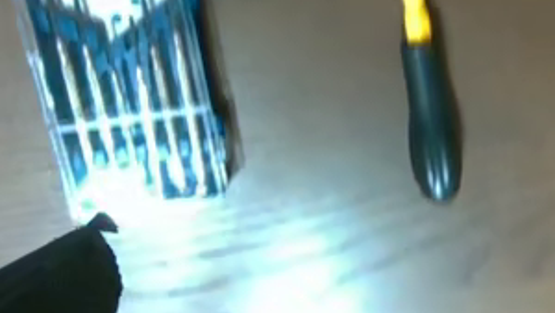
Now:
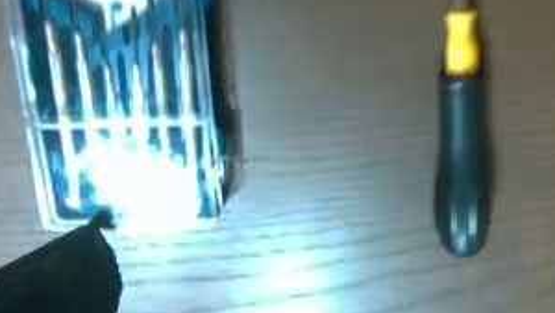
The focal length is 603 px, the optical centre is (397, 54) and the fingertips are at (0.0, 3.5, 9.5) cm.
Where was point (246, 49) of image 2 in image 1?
[233, 44]
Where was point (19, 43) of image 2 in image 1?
[35, 59]
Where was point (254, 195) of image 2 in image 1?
[254, 171]
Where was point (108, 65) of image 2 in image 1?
[114, 70]
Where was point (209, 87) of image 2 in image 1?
[204, 79]
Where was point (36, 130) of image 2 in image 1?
[57, 134]
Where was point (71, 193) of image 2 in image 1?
[93, 187]
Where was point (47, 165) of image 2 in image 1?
[69, 164]
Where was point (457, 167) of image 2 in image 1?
[426, 124]
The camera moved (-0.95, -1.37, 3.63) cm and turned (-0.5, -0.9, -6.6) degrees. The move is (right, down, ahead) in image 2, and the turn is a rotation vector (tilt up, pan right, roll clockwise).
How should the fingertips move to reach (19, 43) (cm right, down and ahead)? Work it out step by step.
Same point in image 1: (35, 59)
Lens distortion: small
With the camera's turn undone = (35, 59) rotated by (0.5, 0.9, 6.6) degrees = (50, 13)
Parallax in x = 50 - 19 = 31 px
Pixels from centre = 50 - 397 = -347 px
Depth = (focal length · move right - pixels from centre · move ahead) / parallax = (603 · (-0.95) - (-347) · 3.63) / 31 = (-572.85 - (-1259.61)) / 31 = 686.76 / 31 = 22.2 cm
Right of the camera ≈ -14.1 cm
Down from the camera ≈ -0.4 cm
Offset = (right, down, depth) - fingertips = (-14.1, -0.4, 22.2) - (0.0, 3.5, 9.5) = (-14.1, -3.9, 12.7) cm
Would closing now pinch that exact spot? no
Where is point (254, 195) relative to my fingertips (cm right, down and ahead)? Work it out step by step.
Same point in image 1: (254, 171)
Lens distortion: small
With the camera's turn undone = (254, 171) rotated by (0.5, 0.9, 6.6) degrees = (252, 149)
Parallax in y = 149 - 195 = -46 px
Pixels from centre = 149 - 54 = 95 px
Depth = (focal length · move down - pixels from centre · move ahead) / parallax = (603 · (-1.37) - 95 · 3.63) / (-46) = (-826.11 - 344.85) / (-46) = -1170.96 / (-46) = 25.5 cm
Right of the camera = (x - centre x) · depth / focal length = (254 - 397) · 25.5 / 603 = -6.0 cm
Down from the camera = (y - centre y) · depth / focal length = (195 - 54) · 25.5 / 603 = 6.0 cm
Offset = (right, down, depth) - fingertips = (-6.0, 6.0, 25.5) - (0.0, 3.5, 9.5) = (-6.0, 2.5, 16.0) cm
Would closing now pinch that exact spot? no
